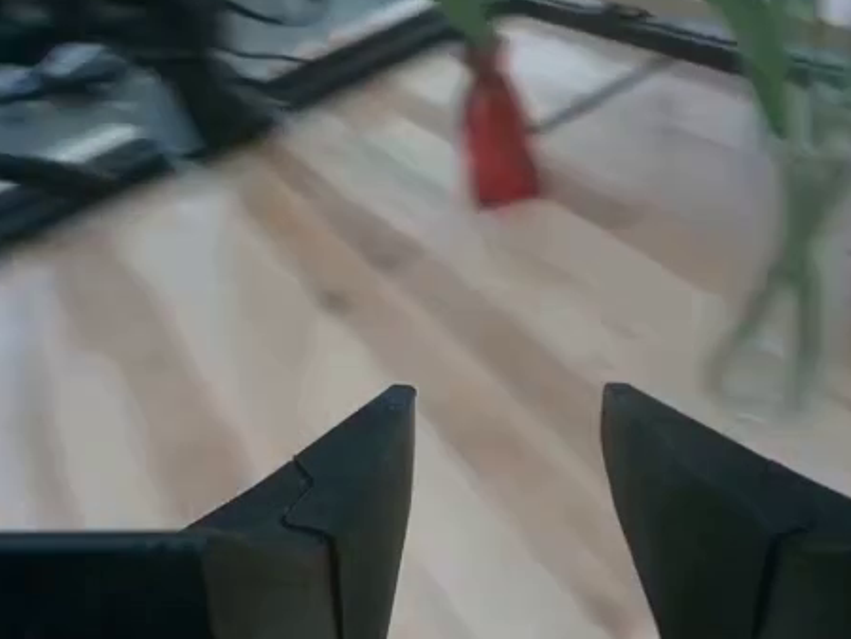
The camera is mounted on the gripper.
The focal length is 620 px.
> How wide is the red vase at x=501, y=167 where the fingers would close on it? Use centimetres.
4 cm.
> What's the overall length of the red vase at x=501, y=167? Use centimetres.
11 cm.
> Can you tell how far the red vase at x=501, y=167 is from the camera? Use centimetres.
44 cm.
